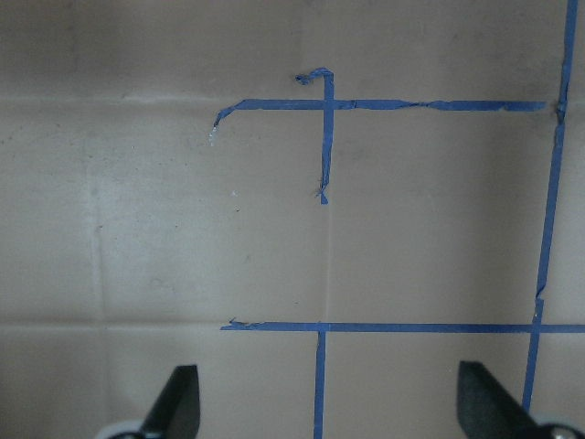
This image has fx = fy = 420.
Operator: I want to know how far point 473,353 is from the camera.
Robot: 19 inches
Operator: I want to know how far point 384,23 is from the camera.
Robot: 16 inches
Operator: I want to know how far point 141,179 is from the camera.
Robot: 17 inches
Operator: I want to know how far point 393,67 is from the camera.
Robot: 17 inches
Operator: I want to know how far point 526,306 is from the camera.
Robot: 18 inches
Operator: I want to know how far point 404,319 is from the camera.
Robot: 19 inches
